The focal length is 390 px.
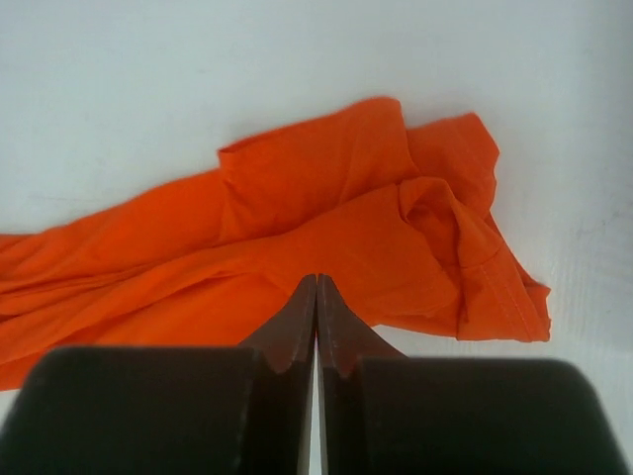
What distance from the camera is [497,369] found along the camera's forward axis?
3.1 cm

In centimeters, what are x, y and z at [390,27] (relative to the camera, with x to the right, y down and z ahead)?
(6.9, -19.3, 35.3)

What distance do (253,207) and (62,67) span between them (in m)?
0.280

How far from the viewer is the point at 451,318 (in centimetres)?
28.5

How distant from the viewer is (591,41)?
0.991 feet

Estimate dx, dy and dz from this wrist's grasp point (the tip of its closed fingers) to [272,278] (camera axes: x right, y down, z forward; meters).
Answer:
(-0.034, 0.017, 0.172)

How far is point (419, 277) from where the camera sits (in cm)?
27.5

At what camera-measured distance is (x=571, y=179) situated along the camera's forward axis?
29.3 centimetres

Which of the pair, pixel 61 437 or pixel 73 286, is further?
pixel 73 286

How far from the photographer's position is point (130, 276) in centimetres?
36.1

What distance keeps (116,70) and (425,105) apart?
0.320 m

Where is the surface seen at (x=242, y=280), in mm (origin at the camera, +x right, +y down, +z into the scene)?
(-63, 38, 336)

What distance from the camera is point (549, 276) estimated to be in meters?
0.289

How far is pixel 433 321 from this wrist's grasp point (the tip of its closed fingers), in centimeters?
17.1

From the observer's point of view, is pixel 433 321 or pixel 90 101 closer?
pixel 433 321

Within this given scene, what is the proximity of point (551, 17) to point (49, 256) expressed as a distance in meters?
0.501

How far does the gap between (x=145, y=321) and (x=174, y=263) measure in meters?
0.063

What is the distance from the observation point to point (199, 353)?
3.2cm

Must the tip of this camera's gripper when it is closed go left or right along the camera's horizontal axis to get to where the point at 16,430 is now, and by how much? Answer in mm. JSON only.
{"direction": "left", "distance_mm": 21}

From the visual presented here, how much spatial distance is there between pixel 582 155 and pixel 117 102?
0.437 metres

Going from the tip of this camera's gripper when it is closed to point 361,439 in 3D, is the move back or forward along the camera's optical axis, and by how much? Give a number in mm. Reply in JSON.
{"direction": "back", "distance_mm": 117}

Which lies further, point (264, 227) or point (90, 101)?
point (90, 101)

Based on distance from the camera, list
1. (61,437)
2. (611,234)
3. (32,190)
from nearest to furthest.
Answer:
(61,437), (611,234), (32,190)

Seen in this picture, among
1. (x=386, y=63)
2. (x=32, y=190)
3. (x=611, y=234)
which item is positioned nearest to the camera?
(x=611, y=234)

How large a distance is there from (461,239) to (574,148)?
126mm

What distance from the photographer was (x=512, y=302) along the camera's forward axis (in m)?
0.262

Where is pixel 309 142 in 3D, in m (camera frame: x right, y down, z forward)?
(-0.006, -0.085, 0.343)
